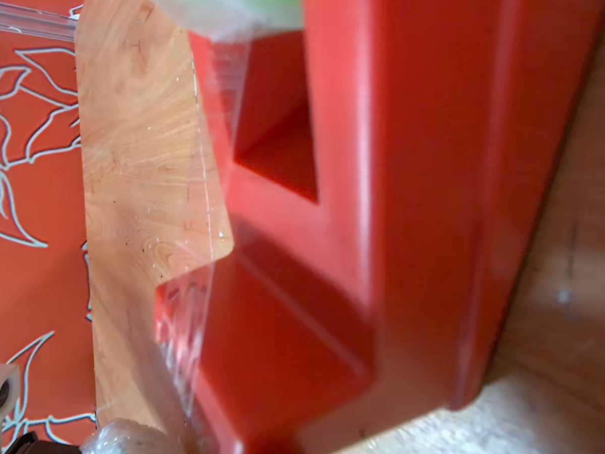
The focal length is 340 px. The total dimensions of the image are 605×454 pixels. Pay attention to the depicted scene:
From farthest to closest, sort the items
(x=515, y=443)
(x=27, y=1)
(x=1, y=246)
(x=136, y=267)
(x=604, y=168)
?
(x=1, y=246) → (x=27, y=1) → (x=136, y=267) → (x=515, y=443) → (x=604, y=168)

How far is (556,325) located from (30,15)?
0.797 m

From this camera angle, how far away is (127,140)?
0.340m

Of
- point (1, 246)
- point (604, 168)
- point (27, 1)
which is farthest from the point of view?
point (1, 246)

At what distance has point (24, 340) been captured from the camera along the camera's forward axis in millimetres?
627

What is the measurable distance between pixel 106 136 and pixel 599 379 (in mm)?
494

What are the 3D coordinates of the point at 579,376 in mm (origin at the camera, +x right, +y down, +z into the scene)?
(56, 28, 79)

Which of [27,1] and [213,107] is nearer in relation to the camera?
[213,107]

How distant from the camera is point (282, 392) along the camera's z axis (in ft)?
0.215

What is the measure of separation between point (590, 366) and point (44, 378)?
86.2 cm

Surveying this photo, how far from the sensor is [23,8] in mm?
508

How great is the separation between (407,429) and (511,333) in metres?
0.046

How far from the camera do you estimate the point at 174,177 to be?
246mm

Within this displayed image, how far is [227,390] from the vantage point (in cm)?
6.6

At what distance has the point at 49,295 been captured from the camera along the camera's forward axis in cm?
64.2

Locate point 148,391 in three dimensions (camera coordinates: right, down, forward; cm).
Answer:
(-16.6, 16.1, 35.9)

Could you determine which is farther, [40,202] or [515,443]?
[40,202]

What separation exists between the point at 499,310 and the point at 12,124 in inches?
31.11

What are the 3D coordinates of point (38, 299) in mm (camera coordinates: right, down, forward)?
(-526, 134, 632)

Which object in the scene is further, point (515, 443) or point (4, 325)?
point (4, 325)

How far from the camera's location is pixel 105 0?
0.364 m

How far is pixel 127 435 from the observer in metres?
0.234

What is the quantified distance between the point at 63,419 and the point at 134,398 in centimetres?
44.5
